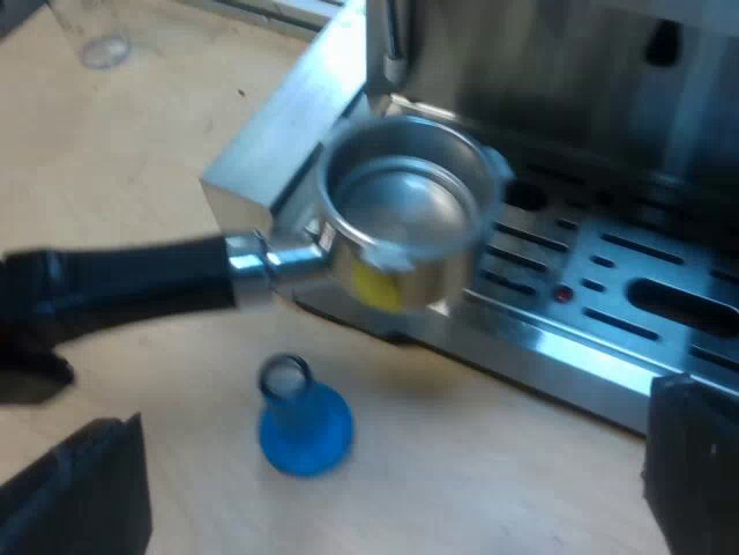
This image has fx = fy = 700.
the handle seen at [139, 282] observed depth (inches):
8.7
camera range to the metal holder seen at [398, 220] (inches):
9.5
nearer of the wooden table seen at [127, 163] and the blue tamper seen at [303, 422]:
blue tamper
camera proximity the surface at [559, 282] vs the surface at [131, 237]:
surface at [559, 282]
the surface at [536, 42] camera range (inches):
14.3
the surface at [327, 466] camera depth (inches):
14.2
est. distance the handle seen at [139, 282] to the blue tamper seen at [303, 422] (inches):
5.6
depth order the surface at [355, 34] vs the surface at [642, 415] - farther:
surface at [355, 34]
